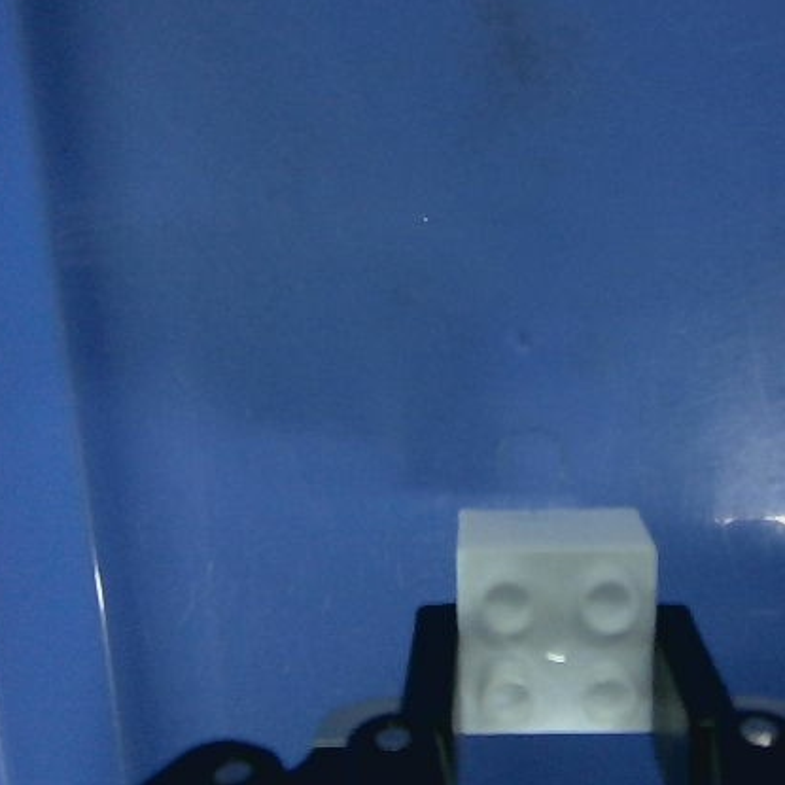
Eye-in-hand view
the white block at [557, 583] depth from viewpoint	14 cm.
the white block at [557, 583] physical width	3 cm.
